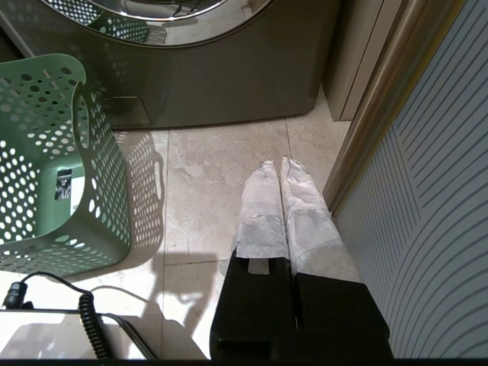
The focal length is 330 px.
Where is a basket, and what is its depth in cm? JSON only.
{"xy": [1, 168], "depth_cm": 71.3}
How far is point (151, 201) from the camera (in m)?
0.830
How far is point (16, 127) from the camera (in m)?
0.740
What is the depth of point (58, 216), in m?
0.804
